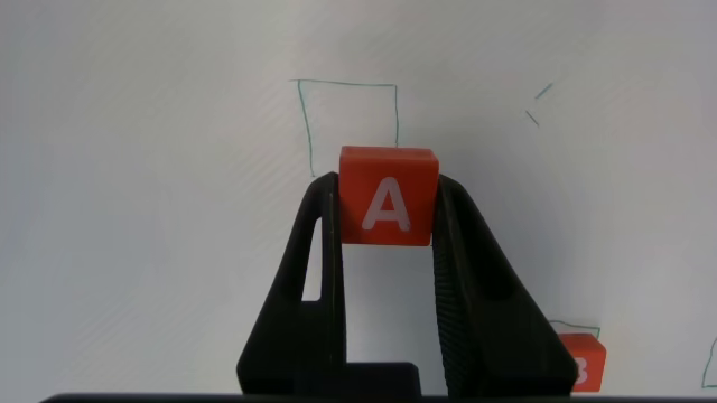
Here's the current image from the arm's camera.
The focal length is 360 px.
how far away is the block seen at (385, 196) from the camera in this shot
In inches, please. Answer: 4.3
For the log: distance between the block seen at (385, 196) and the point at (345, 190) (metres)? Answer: 0.012
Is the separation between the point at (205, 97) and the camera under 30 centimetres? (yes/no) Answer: yes
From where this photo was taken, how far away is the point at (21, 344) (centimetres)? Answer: 21.8
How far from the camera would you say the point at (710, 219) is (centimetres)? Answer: 19.6
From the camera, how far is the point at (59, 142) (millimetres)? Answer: 188
